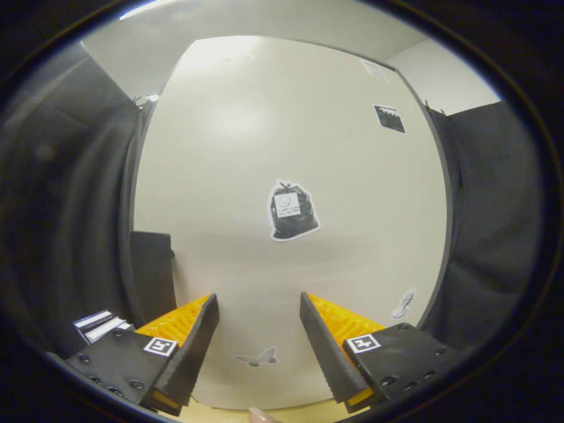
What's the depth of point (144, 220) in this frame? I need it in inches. about 5 in
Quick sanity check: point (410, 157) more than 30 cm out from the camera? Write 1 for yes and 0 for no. 0
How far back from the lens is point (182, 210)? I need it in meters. about 0.13 m
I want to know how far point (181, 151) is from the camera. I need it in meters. about 0.13 m
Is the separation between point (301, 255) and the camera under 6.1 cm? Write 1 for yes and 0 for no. 0
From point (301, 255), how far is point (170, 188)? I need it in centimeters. about 12 cm
